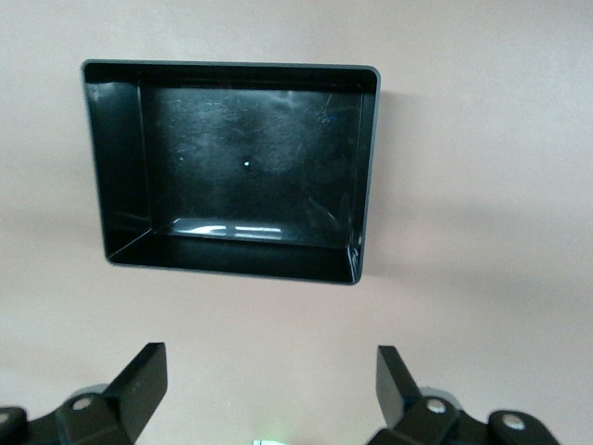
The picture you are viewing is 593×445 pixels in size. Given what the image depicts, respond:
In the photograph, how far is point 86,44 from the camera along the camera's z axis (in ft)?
1.539

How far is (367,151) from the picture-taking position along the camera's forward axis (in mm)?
424

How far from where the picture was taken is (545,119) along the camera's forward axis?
0.440 metres

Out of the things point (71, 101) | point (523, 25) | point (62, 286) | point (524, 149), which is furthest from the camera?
point (62, 286)

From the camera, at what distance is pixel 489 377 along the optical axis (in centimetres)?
54.9

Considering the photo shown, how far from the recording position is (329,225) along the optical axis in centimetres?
49.5

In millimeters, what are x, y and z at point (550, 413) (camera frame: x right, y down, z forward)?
(394, 297, 556)

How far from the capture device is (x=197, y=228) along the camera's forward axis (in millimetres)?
513

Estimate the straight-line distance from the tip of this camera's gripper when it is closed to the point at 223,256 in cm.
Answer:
31.3

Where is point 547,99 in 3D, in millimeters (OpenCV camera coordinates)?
(304, -152, 434)

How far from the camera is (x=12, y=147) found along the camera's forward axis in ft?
1.702

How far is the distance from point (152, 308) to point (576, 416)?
68.6 centimetres

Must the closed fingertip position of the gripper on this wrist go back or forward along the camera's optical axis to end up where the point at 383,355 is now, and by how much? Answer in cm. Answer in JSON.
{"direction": "back", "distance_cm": 2.7}

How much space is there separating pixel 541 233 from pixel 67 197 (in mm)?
679

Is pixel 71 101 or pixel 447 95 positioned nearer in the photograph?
pixel 447 95

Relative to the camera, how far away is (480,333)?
20.85 inches

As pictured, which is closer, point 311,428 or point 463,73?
point 463,73

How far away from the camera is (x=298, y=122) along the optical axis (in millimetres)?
458

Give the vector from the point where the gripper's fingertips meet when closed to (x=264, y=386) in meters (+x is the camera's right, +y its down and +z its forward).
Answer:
(-0.046, 0.210, 0.431)

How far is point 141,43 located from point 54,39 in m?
0.120

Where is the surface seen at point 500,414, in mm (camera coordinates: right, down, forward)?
(57, 54, 100)

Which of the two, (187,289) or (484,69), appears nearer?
(484,69)

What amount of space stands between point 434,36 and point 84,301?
641 mm

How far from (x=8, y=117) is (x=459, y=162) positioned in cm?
62.8

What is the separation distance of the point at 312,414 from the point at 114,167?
49.3 centimetres

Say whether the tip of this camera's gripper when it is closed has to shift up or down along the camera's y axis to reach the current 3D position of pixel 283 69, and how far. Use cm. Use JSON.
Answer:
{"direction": "up", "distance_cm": 21.6}

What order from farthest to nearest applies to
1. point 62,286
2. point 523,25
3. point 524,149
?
point 62,286
point 524,149
point 523,25
